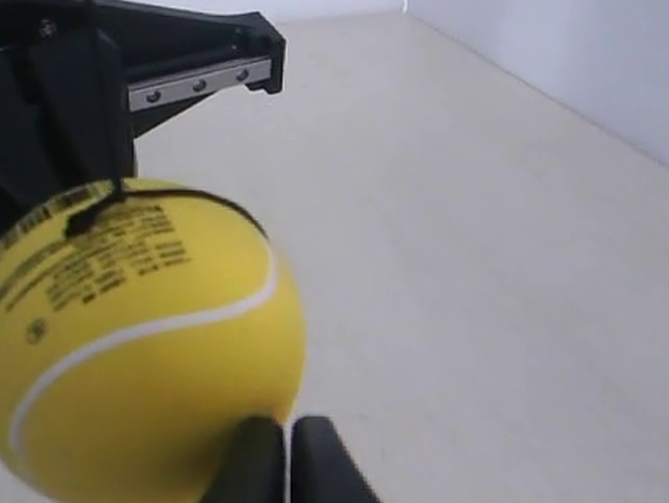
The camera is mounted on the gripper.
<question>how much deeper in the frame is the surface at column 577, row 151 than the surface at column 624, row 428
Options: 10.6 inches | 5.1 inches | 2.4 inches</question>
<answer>10.6 inches</answer>
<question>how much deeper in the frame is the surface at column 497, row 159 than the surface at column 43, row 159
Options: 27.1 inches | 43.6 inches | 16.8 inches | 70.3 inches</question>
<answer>16.8 inches</answer>
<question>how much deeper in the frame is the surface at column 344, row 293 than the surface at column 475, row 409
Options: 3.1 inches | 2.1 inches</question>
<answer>3.1 inches</answer>
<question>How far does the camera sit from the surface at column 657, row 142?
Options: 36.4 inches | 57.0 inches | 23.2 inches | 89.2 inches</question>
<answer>23.2 inches</answer>
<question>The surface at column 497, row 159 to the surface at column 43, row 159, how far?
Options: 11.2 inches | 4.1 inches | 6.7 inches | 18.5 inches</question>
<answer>18.5 inches</answer>
